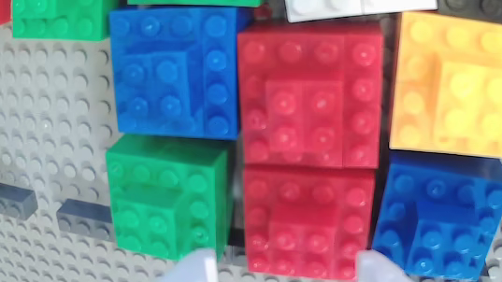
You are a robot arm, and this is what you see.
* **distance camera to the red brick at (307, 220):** 12.1 centimeters
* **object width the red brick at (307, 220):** 3.2 centimeters
